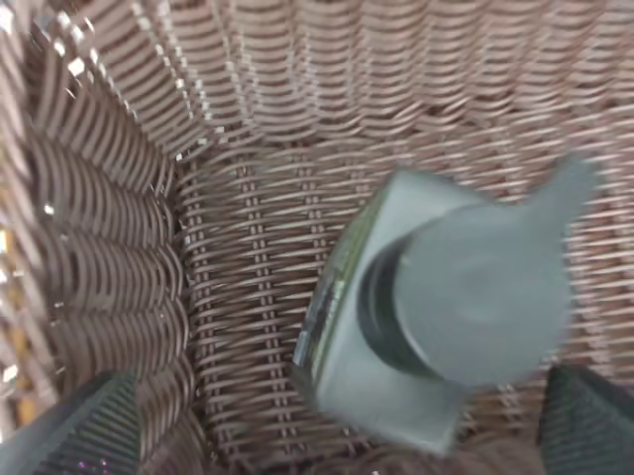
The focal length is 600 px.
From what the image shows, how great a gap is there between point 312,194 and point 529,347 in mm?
170

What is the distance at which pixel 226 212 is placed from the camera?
0.885 feet

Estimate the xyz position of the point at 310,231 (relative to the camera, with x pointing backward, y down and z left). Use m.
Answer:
(-0.270, -0.002, 0.003)

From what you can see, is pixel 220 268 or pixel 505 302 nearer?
pixel 505 302

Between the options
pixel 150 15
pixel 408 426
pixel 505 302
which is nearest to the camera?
pixel 505 302

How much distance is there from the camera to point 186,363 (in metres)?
0.257

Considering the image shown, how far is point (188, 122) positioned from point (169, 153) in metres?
0.018

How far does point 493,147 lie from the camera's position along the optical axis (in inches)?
10.48

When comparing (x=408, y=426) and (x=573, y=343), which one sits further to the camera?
(x=573, y=343)

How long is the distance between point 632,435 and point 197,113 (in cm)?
21.1

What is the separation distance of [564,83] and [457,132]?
0.048m

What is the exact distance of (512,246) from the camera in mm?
112

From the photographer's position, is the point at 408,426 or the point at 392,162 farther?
the point at 392,162

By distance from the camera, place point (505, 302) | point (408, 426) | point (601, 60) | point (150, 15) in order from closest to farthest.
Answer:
point (505, 302) < point (408, 426) < point (150, 15) < point (601, 60)

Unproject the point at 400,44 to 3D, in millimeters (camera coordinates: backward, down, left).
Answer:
(-224, -71, -31)

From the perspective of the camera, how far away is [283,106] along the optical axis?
257 mm

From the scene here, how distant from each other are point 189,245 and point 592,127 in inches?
7.35

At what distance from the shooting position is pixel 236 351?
26.3cm

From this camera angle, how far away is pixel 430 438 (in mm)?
139

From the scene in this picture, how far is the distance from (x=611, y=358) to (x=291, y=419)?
14.2 cm

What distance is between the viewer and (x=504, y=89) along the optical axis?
0.840 ft

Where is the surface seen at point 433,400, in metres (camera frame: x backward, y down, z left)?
(-0.139, 0.038, -0.027)

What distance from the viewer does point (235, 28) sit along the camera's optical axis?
212 millimetres
